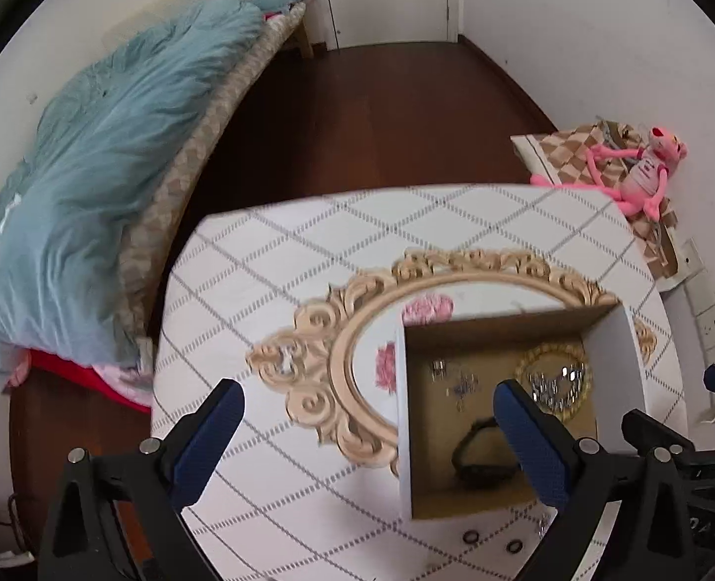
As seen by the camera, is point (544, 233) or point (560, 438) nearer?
point (560, 438)

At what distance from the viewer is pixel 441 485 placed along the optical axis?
193 millimetres

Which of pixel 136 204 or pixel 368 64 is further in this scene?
pixel 368 64

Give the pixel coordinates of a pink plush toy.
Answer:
(638, 169)

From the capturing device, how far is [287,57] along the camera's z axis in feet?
5.58

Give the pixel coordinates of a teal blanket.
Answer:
[97,194]

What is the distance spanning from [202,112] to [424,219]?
0.55 m

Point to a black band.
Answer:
(479, 452)

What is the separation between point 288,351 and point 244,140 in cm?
128.6

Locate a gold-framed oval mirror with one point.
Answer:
[315,348]

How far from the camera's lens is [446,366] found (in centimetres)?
23.5

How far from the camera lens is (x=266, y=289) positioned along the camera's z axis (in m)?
0.29

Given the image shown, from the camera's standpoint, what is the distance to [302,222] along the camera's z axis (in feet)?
1.07

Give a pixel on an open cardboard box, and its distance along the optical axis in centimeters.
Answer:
[608, 338], 18.2 centimeters

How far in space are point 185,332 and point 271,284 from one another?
0.360 ft

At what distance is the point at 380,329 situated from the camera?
262 millimetres

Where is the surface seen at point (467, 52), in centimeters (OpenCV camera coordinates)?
(73.3, -163.1, 150.6)

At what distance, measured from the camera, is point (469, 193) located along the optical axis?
317mm

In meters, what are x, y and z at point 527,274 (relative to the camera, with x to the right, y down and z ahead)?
(0.165, -0.016, 0.264)

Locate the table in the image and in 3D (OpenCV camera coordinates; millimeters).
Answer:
[266, 263], at (-96, -28, 309)

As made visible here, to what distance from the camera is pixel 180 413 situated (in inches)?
9.69

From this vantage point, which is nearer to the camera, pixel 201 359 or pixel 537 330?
pixel 537 330

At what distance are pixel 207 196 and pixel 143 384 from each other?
91.6cm
